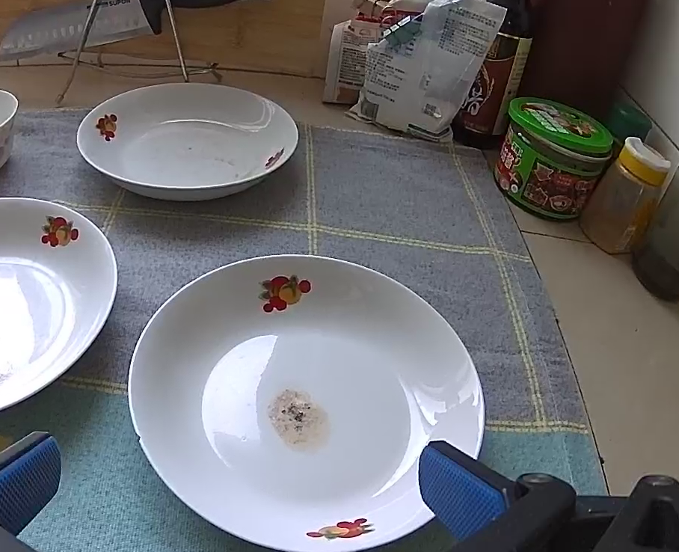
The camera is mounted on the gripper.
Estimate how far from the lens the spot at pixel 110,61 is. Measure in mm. 569 mm
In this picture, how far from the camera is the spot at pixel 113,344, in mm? 307 mm
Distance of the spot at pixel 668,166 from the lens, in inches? 16.7 in
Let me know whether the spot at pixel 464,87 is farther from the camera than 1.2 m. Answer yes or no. no
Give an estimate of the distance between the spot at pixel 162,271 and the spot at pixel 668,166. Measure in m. 0.426 m
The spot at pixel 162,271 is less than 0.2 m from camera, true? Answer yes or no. no
